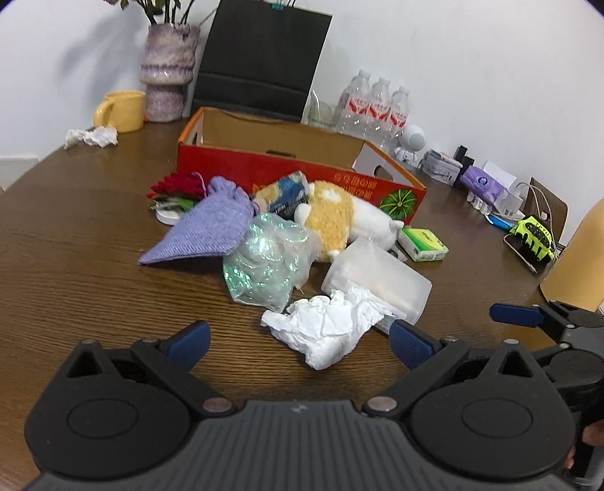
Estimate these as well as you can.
Work out how much farther the yellow mug at column 125, row 110 lies from the camera than the translucent plastic tub at column 381, row 280 does. Tell me briefly.
Roughly 7.9 in.
Of the two, the purple knitted pouch at column 211, row 230 and the green packet at column 423, row 244, which one is farther back? Tell me briefly.
The green packet, by depth.
What's the depth of the spot at column 171, row 396 in this frame? Tell me briefly.
The spot at column 171, row 396 sits about 2.3 in away.
How far from the camera would you say the spot at column 268, row 158 is? Tell me briefly.
The camera is 11.6 in from the spot at column 268, row 158.
